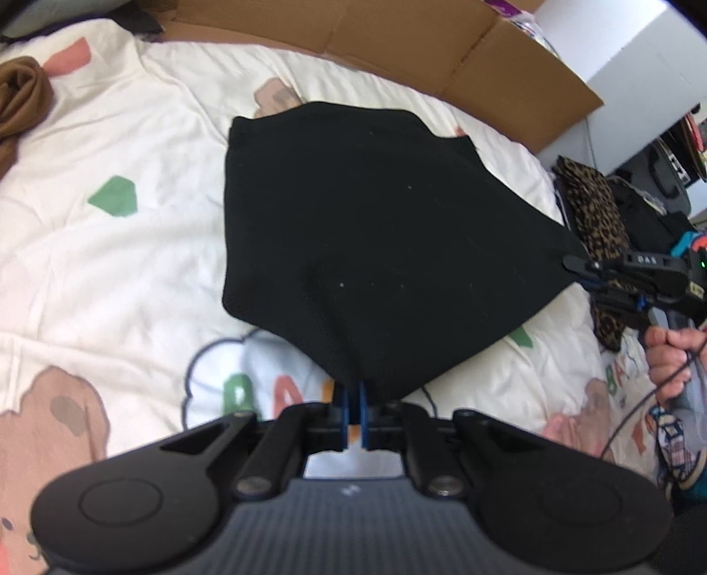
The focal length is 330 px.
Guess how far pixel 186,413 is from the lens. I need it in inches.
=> About 7.0 in from the camera.
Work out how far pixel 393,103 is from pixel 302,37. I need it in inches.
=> Looks like 8.2 in.
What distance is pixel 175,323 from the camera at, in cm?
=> It's about 19.6 cm away.
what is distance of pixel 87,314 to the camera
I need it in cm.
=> 17.0 cm, roughly.
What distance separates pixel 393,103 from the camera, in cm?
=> 39.6 cm.
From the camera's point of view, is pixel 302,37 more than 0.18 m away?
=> Yep.
